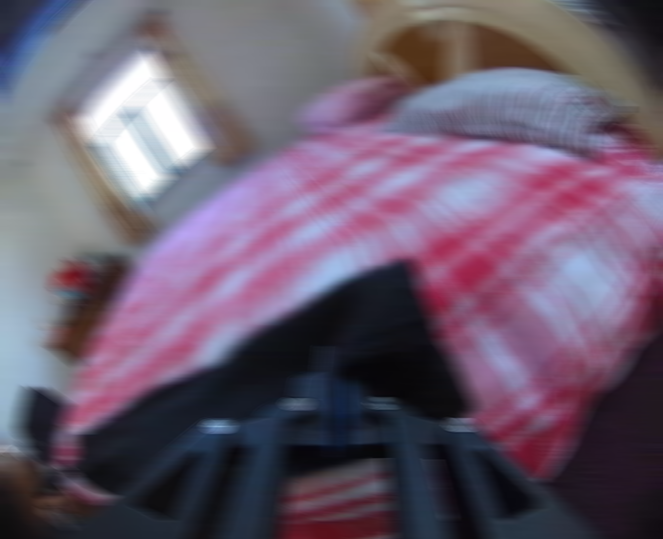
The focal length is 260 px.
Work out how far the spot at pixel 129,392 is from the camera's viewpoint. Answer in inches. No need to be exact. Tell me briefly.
15 in from the camera.
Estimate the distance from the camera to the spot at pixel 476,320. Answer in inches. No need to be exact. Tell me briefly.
I'd say 5 in.
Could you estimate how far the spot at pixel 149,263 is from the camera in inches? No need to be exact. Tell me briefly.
Depth: 43 in.
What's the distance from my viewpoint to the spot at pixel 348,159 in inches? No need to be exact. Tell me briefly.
Around 24 in.
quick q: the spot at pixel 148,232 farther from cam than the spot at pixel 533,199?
Yes
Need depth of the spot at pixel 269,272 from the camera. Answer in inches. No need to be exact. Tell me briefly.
The depth is 15 in.
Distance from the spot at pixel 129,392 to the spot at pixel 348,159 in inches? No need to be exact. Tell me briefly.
approx 30 in
